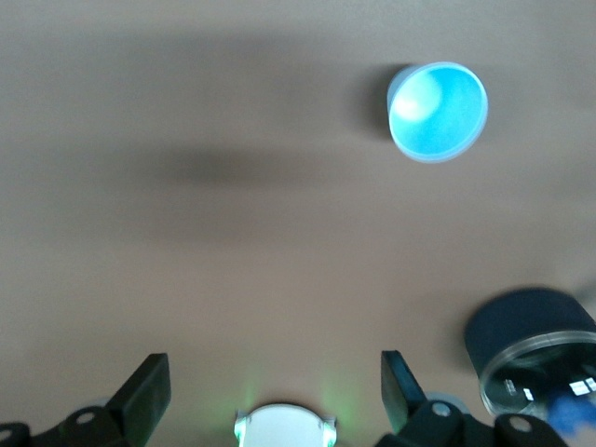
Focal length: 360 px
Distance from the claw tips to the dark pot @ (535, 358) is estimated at 16 inches.
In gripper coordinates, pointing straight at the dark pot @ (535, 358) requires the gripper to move down.
